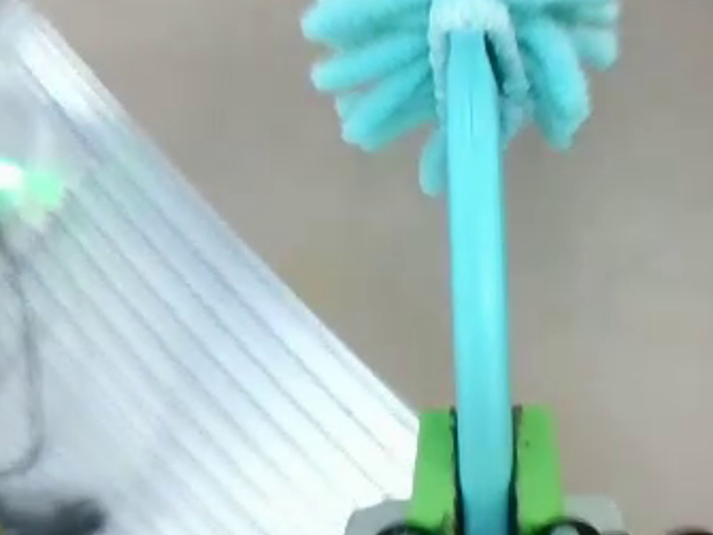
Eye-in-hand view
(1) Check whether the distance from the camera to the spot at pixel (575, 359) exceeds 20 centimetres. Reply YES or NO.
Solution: YES.
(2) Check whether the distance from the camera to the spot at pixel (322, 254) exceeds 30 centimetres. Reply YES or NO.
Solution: YES.
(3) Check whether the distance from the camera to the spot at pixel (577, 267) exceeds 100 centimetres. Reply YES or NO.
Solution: NO.
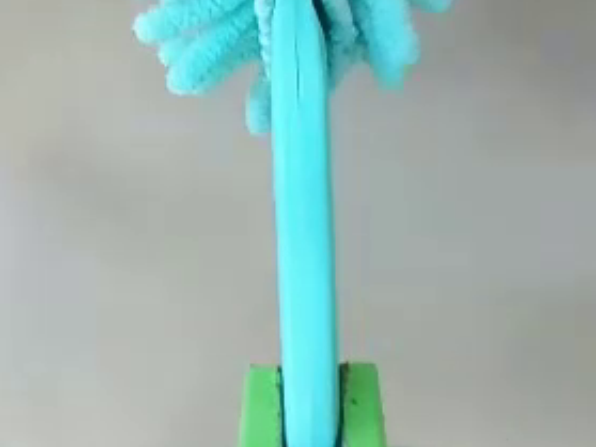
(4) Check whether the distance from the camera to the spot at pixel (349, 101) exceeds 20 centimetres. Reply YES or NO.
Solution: YES.
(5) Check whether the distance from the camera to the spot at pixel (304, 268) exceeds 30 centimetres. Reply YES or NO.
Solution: NO.
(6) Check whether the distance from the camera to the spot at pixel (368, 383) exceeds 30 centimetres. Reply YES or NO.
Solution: NO.
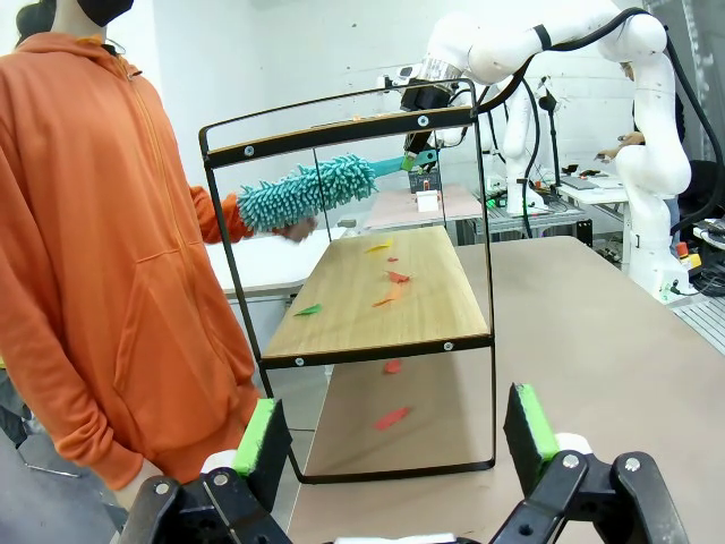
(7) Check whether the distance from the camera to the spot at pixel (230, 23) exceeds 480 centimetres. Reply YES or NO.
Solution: NO.
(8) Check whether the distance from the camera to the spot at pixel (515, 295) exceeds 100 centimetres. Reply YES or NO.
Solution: NO.
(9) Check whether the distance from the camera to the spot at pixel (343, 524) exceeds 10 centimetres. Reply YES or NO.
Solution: YES.
